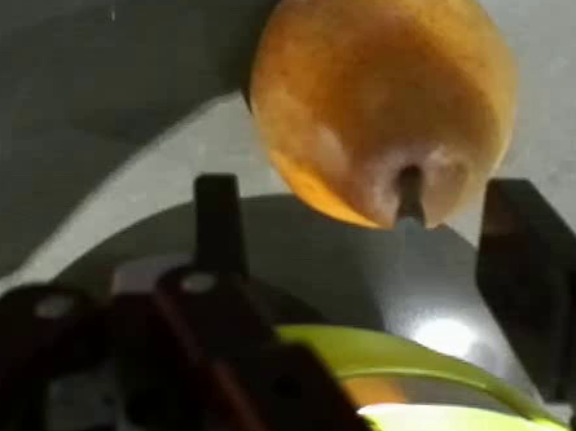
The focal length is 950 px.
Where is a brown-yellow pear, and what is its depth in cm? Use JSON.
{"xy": [385, 64], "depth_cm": 19.5}
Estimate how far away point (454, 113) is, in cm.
18.3
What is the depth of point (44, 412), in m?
0.10
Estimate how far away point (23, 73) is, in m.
0.24
